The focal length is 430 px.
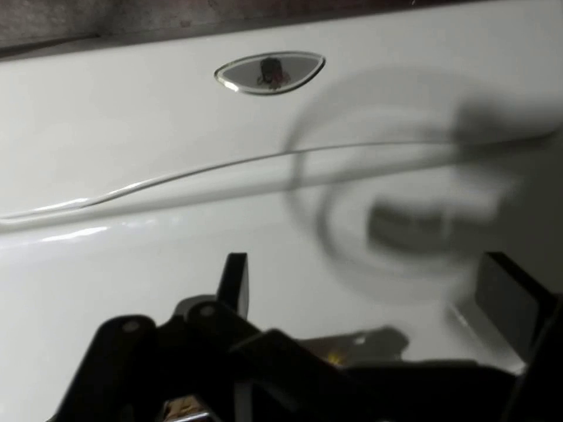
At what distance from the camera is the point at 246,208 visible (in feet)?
1.28

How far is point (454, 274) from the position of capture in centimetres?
42.7

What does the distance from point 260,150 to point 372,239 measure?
0.443 feet

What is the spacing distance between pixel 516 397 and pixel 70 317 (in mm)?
428

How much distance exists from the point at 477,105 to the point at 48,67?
1.191 feet

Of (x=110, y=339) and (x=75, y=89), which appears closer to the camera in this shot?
(x=110, y=339)

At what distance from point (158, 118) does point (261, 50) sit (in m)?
0.10

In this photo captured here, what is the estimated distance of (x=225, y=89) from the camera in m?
0.37

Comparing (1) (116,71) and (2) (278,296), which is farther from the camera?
(2) (278,296)

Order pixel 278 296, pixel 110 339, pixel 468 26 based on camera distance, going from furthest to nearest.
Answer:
pixel 278 296 → pixel 468 26 → pixel 110 339

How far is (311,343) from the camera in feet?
1.47

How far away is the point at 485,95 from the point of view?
1.217 feet

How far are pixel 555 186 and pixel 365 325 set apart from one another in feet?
0.74

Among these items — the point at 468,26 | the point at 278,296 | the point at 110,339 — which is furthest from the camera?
the point at 278,296

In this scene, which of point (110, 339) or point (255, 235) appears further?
point (255, 235)

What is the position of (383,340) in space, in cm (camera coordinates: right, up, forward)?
(10.6, -13.6, 44.8)

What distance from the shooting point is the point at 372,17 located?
1.154 ft

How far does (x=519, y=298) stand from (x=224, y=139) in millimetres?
286

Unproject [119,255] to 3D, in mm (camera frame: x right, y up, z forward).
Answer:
(-149, -41, 397)

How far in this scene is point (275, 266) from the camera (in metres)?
0.41

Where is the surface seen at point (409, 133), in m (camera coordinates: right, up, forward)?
(0.112, 0.068, 0.377)

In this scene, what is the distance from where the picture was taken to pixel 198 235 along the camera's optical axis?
0.40 m

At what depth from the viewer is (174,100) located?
1.206 ft
